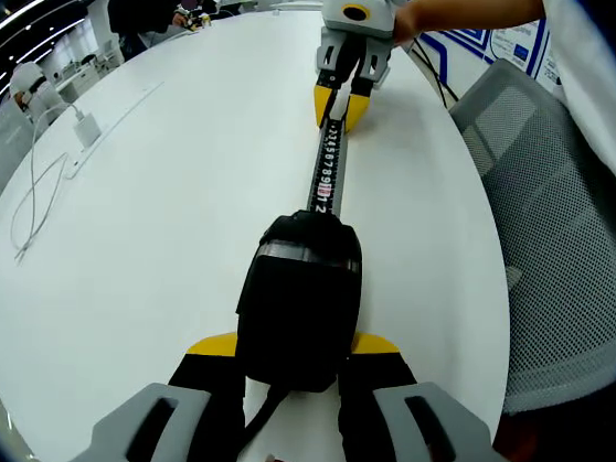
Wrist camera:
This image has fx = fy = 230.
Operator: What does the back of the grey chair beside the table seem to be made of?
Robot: Mesh fabric
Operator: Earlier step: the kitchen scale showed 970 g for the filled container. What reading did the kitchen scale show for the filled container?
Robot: The scale showed 970 g.
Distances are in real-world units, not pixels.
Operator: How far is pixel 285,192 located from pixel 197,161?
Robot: About 11.1 centimeters, straight-line.
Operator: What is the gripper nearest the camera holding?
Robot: It is holding the black case of a tape measure.
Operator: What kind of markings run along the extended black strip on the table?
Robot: White numbers
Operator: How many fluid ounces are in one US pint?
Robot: 16 fluid ounces
